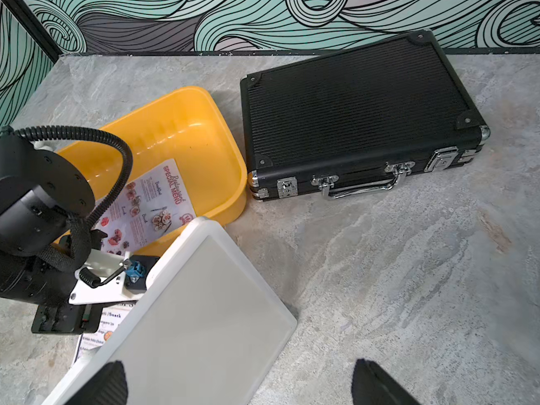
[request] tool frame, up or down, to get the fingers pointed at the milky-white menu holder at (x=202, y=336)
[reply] Down
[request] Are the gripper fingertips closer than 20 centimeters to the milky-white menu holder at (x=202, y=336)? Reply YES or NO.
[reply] YES
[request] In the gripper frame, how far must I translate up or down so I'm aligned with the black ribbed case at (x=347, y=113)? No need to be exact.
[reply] Up by 4 centimeters
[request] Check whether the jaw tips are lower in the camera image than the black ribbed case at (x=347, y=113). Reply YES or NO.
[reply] YES
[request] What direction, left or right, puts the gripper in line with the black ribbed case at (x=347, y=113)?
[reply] Right
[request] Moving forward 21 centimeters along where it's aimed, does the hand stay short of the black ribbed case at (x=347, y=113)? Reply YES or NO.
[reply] YES
